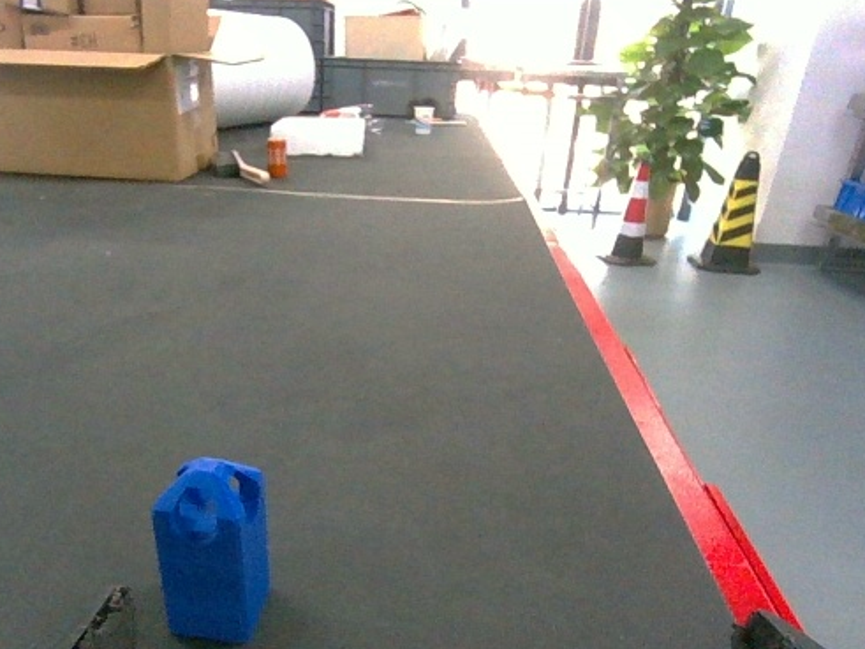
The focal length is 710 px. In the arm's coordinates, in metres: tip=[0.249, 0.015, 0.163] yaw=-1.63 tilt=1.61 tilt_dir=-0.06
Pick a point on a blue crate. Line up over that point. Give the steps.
Blue crate: at (210, 515)
Where the gripper would land: below the picture
Gap right in the picture: about -0.080 m
Gap up in the picture: about 0.199 m
Picture right, in the arm's axes = (cos(yaw), sin(yaw)) = (cos(-1.63), sin(-1.63)) = (-0.059, -0.998)
Picture up, in the arm's axes = (-sin(yaw), cos(yaw)) = (0.998, -0.059)
Move = gap right * picture right + gap up * picture up = -0.080 * (-0.059, -0.998) + 0.199 * (0.998, -0.059) = (0.203, 0.068) m
Goal = tip + move = (0.249, 0.015) + (0.203, 0.068) = (0.452, 0.083) m
Distance to move = sqrt(0.203^2 + 0.068^2) = 0.214 m
Lined up already (within 0.02 m)? 0.214 >= 0.02, so no
